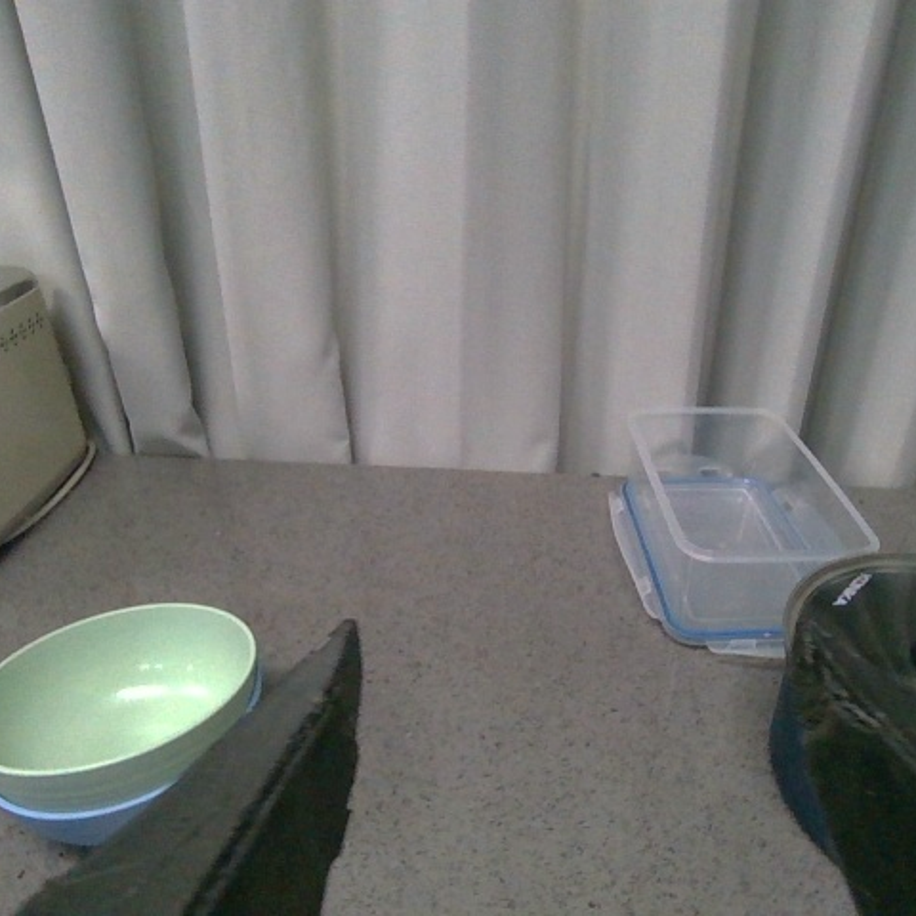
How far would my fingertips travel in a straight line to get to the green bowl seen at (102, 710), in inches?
16.1 in
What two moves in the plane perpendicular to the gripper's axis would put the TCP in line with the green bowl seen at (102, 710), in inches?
left 9.1 in / down 10.2 in
